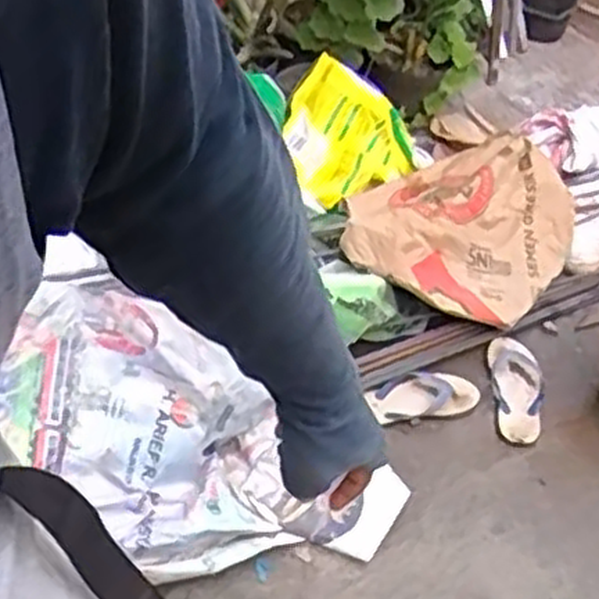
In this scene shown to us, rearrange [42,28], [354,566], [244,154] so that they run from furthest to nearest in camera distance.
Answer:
[354,566] → [244,154] → [42,28]

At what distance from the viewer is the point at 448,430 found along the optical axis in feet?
5.183

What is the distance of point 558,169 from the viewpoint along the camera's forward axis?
1936mm

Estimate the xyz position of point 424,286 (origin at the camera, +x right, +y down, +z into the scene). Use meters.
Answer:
(0.232, -0.022, 1.604)

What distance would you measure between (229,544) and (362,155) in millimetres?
921

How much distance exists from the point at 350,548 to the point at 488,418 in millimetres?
396

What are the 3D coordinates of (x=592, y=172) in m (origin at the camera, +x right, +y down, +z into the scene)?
(0.674, -0.287, 2.012)

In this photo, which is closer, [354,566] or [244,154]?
[244,154]

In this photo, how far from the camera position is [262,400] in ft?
4.604

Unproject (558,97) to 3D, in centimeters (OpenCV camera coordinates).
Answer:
(69.2, -53.3, 236.6)

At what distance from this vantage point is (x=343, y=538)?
1.371 metres

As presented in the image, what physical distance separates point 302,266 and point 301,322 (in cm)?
3.5

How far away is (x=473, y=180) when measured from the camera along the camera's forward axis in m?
1.827

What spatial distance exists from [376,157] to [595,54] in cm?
120.3

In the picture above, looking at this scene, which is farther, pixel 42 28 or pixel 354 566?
pixel 354 566

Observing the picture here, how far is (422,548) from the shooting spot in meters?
1.407

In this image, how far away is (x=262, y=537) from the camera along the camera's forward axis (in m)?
1.355

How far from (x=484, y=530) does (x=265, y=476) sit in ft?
1.256

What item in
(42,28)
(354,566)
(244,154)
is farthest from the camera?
(354,566)

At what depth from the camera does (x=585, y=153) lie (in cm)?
193.1

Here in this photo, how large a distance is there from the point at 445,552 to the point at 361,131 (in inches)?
37.38

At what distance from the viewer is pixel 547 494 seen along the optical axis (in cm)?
150.2
